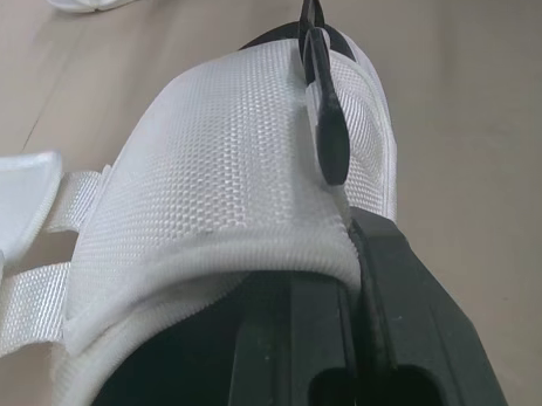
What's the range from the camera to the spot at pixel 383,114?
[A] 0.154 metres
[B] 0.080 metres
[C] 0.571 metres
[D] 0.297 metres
[A] 0.154 metres
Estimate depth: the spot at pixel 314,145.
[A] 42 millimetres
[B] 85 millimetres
[B] 85 millimetres
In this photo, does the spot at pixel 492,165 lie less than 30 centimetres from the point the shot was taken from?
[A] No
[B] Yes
[B] Yes
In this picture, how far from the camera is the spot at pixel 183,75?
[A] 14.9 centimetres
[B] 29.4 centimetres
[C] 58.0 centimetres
[A] 14.9 centimetres
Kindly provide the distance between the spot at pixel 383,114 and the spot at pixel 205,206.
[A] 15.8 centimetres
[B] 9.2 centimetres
[B] 9.2 centimetres
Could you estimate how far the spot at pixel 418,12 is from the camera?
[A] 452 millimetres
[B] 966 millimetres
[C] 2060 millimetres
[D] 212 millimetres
[D] 212 millimetres
